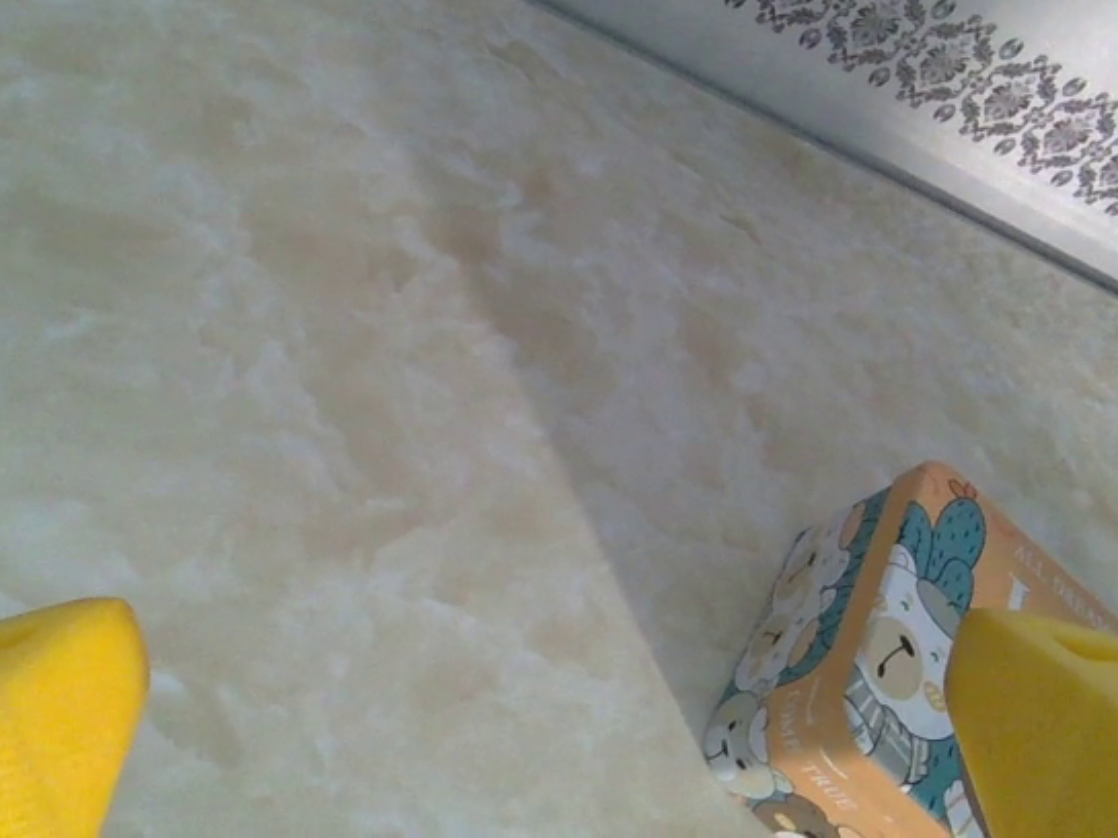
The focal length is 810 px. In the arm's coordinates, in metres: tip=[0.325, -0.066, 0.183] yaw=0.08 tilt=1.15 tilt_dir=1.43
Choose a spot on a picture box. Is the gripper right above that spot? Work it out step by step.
Picture box: pixel (862, 654)
Spot straight below the gripper: (255, 816)
Gap right in the picture ≈ 0.154 m
Gap up in the picture ≈ 0.045 m
Picture right, in the arm's axes = (cos(yaw), sin(yaw)) = (cos(0.08), sin(0.08)) = (0.997, 0.080)
Picture up, in the arm's axes = (-sin(yaw), cos(yaw)) = (-0.080, 0.997)
Move = gap right * picture right + gap up * picture up = 0.154 * (0.997, 0.080) + 0.045 * (-0.080, 0.997) = (0.150, 0.057) m
Target = tip + move = (0.325, -0.066) + (0.150, 0.057) = (0.475, -0.009) m
Length of the move = sqrt(0.150^2 + 0.057^2) = 0.160 m
Lined up (within 0.02 m)? 0.160 >= 0.02, so no
